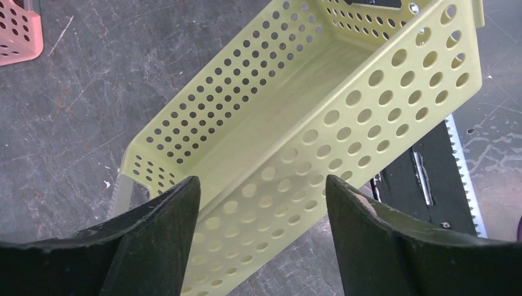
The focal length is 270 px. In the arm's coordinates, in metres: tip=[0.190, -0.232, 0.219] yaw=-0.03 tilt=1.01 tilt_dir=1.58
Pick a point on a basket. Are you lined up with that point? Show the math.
Basket: pixel (277, 86)
Where the gripper would land if lowered straight down: (261, 182)
Offset right in the picture ~ 0.007 m
Offset up in the picture ~ 0.119 m
Picture right, in the arm's axes = (cos(yaw), sin(yaw)) = (cos(-0.03), sin(-0.03)) = (1.000, -0.030)
Picture up, in the arm's axes = (-sin(yaw), cos(yaw)) = (0.030, 1.000)
Move = offset right * picture right + offset up * picture up = 0.007 * (1.000, -0.030) + 0.119 * (0.030, 1.000) = (0.011, 0.119) m
Target = tip + move = (0.190, -0.232) + (0.011, 0.119) = (0.201, -0.113) m
Length of the move = sqrt(0.011**2 + 0.119**2) = 0.120 m
Lined up (within 0.02 m)? 0.120 >= 0.02, so no
